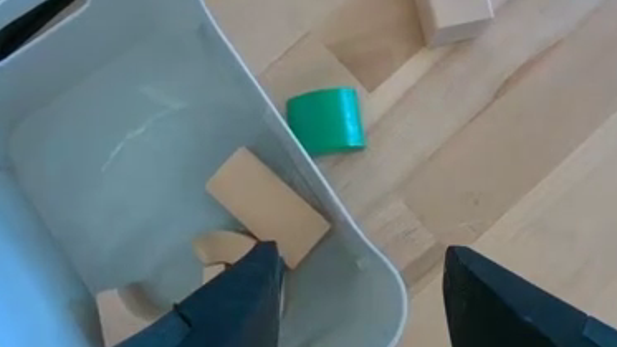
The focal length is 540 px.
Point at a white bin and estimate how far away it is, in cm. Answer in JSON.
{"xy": [52, 149], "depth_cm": 28.1}
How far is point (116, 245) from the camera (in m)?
0.28
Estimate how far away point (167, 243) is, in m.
0.28
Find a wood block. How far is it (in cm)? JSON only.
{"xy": [250, 190], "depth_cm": 26.4}
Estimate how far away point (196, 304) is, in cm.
7.6
